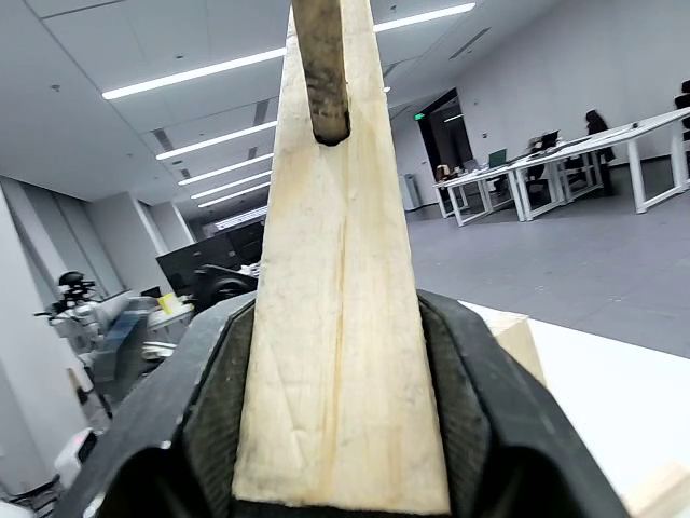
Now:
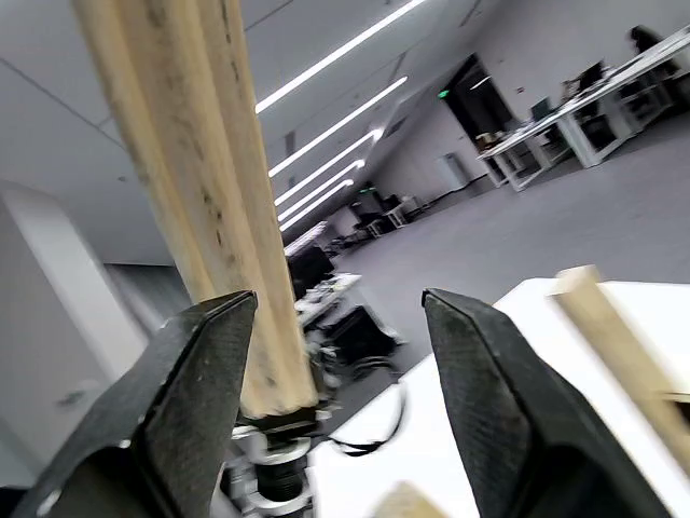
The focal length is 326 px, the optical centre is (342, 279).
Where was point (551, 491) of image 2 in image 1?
on the gripper
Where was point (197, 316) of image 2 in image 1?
on the gripper
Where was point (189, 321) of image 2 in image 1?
on the gripper
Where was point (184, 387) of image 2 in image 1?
on the gripper
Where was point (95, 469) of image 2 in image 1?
on the gripper
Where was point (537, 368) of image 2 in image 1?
on the gripper
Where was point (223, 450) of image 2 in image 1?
on the gripper
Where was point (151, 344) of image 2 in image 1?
on the gripper
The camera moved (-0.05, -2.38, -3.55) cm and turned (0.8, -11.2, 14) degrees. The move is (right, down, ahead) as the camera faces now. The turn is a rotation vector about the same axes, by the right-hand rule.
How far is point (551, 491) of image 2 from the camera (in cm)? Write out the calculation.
Match in image 1: it moves with the camera, so can't triangulate
Depth by eye ≈ 5.4 cm
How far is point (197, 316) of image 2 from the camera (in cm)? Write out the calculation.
Match in image 1: it moves with the camera, so can't triangulate
Depth by eye ≈ 7.3 cm
